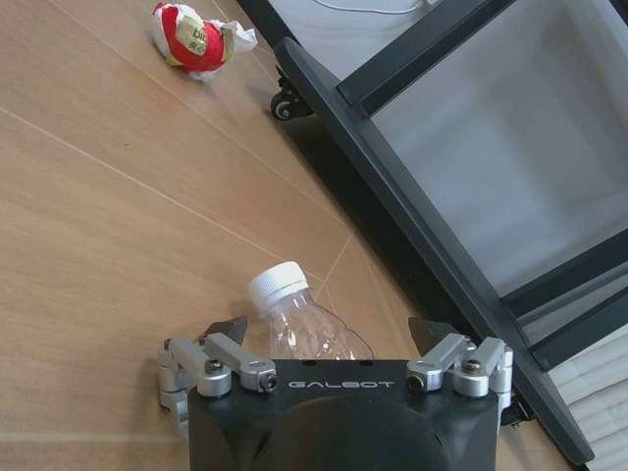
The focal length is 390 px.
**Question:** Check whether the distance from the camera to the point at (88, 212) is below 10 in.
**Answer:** Yes.

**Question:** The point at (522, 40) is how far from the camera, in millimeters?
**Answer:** ~774 mm.

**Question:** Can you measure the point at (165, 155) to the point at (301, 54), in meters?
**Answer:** ~0.321 m.

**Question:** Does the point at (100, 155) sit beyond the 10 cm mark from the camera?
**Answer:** Yes.

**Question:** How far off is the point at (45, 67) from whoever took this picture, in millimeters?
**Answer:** ~212 mm.

